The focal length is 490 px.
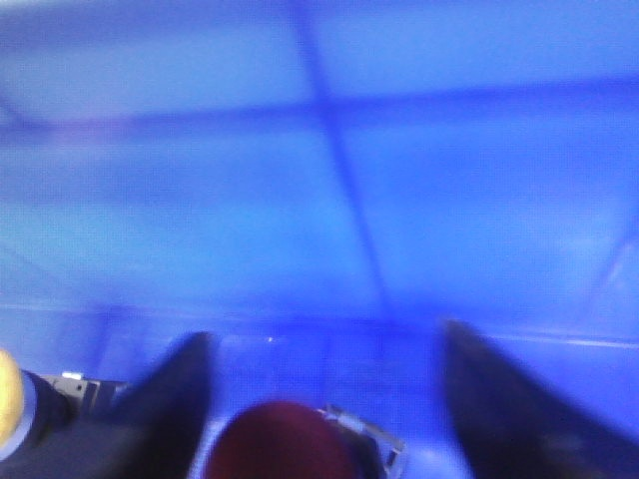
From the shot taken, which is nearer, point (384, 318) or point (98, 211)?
point (98, 211)

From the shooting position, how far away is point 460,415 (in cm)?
11.0

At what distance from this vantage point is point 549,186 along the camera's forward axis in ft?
0.36

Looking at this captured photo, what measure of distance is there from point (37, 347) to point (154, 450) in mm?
183

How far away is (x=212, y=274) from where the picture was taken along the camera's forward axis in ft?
0.60

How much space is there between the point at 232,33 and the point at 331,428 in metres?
0.09

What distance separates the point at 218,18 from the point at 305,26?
0.59 inches

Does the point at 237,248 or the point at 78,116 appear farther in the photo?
the point at 237,248

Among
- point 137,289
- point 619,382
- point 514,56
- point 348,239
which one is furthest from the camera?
point 137,289

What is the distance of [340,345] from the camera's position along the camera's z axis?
8.02 inches

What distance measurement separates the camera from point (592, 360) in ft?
0.59

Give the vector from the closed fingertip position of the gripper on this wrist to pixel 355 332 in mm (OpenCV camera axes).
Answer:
(13, 12, 88)

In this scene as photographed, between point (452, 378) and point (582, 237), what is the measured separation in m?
0.05

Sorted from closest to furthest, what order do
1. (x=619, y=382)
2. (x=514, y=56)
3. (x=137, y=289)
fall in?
(x=514, y=56) < (x=619, y=382) < (x=137, y=289)

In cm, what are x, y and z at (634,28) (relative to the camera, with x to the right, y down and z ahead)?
(4.8, -3.0, 7.5)

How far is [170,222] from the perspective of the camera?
0.492 ft

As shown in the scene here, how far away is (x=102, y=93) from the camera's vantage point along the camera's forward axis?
0.341ft

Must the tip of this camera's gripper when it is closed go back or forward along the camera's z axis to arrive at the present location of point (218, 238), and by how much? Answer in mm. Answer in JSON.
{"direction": "forward", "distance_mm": 39}

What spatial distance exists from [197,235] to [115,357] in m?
0.10

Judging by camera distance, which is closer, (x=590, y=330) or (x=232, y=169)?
(x=232, y=169)

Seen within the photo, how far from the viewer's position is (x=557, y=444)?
0.07m

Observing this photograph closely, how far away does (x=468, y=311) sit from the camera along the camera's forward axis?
178 millimetres

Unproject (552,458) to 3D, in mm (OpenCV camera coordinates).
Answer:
(33, 32, 70)

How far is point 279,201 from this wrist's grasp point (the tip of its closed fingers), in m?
0.04

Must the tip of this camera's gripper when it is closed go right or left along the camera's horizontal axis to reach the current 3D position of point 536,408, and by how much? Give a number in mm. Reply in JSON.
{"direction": "right", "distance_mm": 31}

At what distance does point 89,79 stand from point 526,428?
0.339 feet

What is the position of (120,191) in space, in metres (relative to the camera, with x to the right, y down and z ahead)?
(-0.055, -0.010, 0.138)
